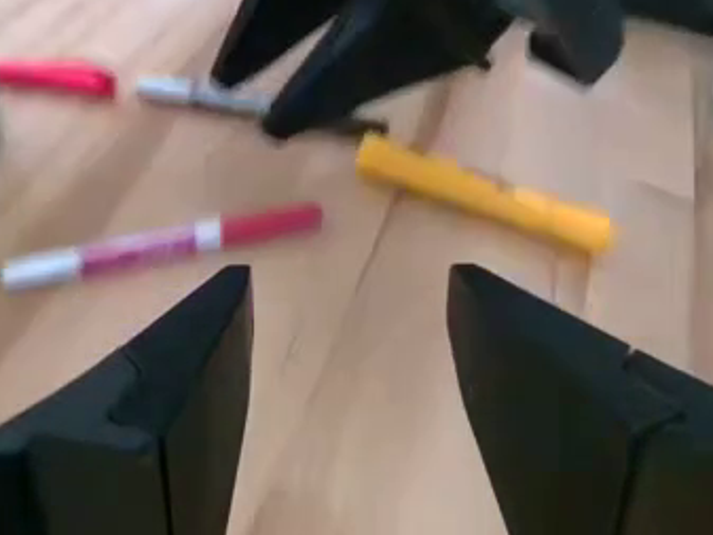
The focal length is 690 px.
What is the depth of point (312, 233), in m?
0.310
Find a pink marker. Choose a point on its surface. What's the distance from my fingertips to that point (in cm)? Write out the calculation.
Where the fingertips would meet: at (356, 301), depth ~ 11.0 cm
Pink marker: at (134, 250), depth ~ 28.9 cm
Forward = object depth - fingertip depth = 28.9 - 11.0 = 17.9 cm
Right of the fingertips ~ -7.7 cm
Down from the fingertips ~ 1.0 cm
Straight-line distance = sqrt(forward**2 + right**2 + down**2) = sqrt(17.9**2 + (-7.7)**2 + 1.0**2) = 19.5 cm
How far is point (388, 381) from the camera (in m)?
0.260
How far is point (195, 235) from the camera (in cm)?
29.4
